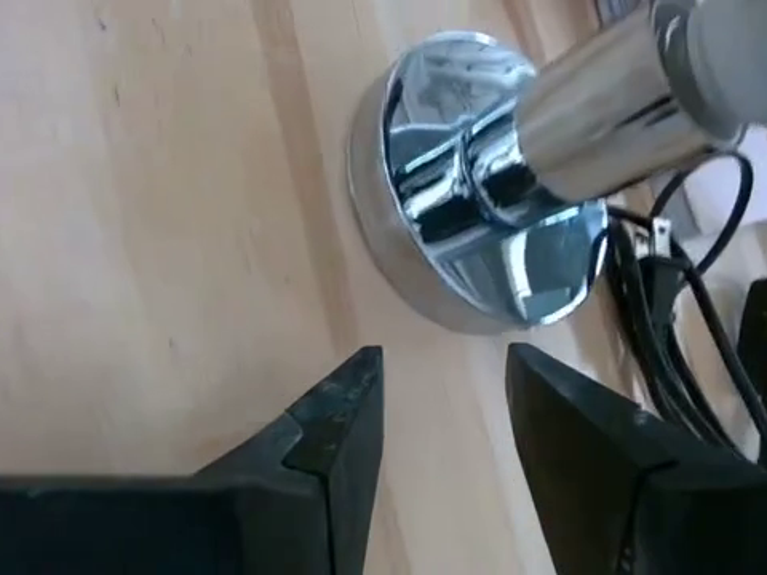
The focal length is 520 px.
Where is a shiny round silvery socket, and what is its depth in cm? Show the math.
Position in the image: (489, 262)
Endpoints: (400, 57), (536, 325)
Apparent size = √((536 − 400)² + (325 − 57)²) = 301 px
Physical size ≈ 9.0 cm
Distance = focal length × physical size / apparent size = 520 × 9.0 / 301 = 15.5 cm
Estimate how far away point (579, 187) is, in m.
0.132
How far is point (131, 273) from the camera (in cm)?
11.4
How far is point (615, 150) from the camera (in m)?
0.119
